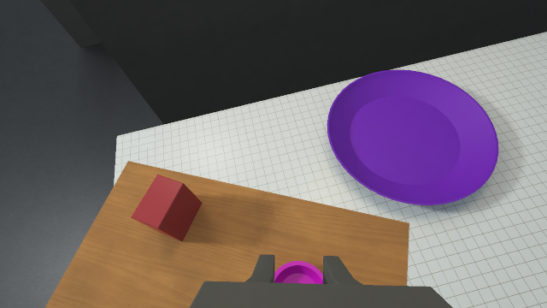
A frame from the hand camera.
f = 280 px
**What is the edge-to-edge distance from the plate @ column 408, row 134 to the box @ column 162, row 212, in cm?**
20.6 cm

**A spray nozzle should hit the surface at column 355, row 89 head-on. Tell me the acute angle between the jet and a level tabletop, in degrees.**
54 deg

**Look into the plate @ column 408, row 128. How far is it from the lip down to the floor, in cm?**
2.3 cm

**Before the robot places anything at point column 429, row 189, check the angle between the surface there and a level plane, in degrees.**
30 deg

